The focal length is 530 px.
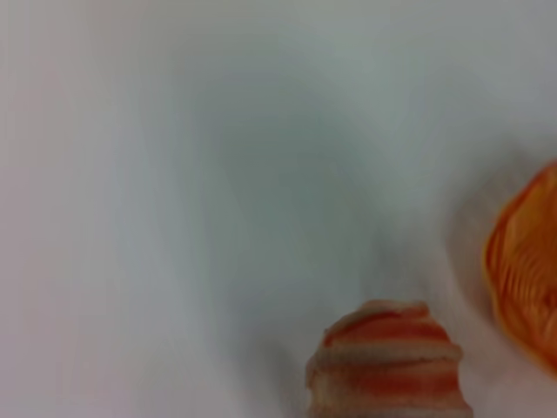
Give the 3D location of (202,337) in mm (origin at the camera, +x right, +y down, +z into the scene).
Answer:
(-30, 54, 227)

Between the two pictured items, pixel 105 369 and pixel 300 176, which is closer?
pixel 105 369

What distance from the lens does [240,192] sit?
0.850ft

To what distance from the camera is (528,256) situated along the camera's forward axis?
26.3cm

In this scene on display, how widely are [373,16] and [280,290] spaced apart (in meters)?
0.19

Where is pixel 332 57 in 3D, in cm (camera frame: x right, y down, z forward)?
(3.5, -9.0, 31.0)

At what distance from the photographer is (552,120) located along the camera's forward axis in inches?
13.81

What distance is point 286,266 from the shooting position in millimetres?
252

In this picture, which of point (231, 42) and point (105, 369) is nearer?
point (105, 369)

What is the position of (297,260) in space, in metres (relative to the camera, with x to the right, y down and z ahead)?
(0.012, 0.024, 0.255)

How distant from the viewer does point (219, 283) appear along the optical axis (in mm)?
239

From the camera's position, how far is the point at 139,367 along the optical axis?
21.5 cm

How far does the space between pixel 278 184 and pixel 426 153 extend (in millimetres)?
95

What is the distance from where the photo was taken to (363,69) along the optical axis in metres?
0.32

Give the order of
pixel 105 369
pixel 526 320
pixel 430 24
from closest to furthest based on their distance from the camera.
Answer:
pixel 105 369 < pixel 526 320 < pixel 430 24

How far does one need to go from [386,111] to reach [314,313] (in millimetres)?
131

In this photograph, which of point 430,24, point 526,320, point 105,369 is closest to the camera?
point 105,369

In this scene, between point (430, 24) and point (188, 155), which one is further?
point (430, 24)

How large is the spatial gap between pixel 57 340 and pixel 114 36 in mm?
152

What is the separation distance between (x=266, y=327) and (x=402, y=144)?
0.14 metres

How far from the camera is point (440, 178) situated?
30.3 cm

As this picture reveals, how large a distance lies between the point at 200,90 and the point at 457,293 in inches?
6.67

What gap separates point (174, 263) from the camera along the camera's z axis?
23.6cm
